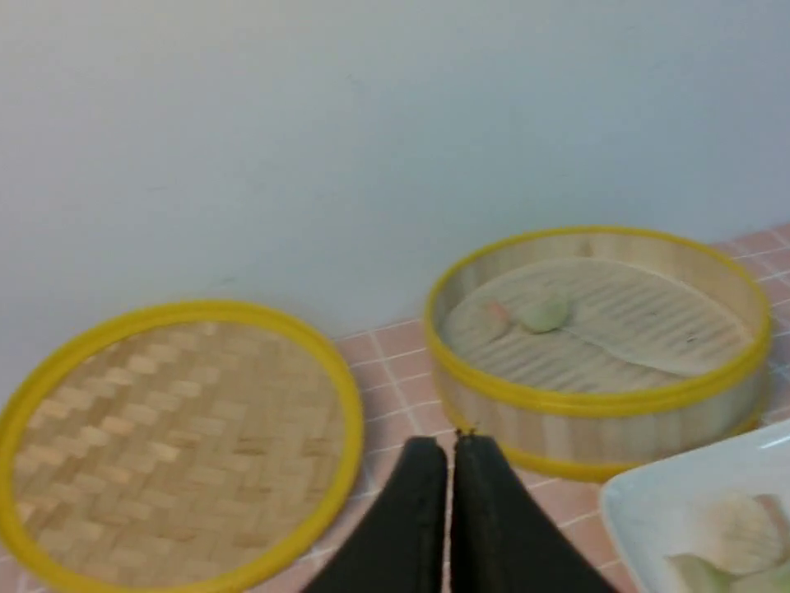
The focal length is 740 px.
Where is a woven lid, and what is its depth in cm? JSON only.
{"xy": [183, 474], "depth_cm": 53.8}
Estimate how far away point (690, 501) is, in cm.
46.9
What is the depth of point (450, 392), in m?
0.553
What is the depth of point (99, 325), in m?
0.596
